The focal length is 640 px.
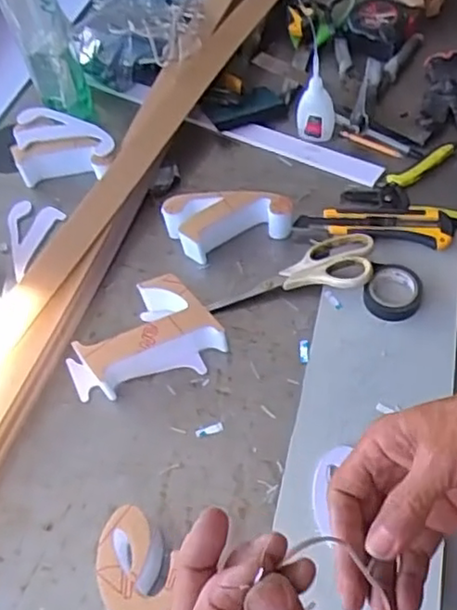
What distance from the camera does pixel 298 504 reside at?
1.798ft

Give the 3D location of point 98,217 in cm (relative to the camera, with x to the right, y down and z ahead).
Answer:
(-14.5, -9.8, 73.0)

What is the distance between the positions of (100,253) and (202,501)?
304 mm

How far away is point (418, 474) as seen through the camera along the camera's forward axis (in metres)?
0.34

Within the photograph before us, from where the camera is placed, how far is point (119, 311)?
69.2 centimetres

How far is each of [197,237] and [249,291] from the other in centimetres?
8.0

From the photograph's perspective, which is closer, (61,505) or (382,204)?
(61,505)

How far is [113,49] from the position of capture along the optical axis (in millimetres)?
840

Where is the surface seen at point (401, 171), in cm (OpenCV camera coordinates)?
(20.3, -15.6, 74.4)

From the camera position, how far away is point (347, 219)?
2.271 ft

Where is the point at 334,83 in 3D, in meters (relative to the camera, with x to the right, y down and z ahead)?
(0.139, -0.290, 0.843)

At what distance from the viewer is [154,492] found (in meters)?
0.57

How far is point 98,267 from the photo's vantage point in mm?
714

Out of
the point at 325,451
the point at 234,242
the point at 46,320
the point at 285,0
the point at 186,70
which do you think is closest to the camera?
the point at 325,451

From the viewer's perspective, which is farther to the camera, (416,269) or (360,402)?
(416,269)

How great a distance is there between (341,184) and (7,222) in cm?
39.1

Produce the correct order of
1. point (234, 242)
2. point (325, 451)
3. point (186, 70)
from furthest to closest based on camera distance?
point (186, 70) → point (234, 242) → point (325, 451)

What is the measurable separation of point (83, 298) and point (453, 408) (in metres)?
0.44

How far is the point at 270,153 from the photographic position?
0.80m

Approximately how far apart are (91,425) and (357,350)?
0.27m

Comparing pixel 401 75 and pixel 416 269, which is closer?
pixel 416 269

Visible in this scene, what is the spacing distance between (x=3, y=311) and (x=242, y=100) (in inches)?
15.34

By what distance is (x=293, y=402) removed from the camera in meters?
0.60
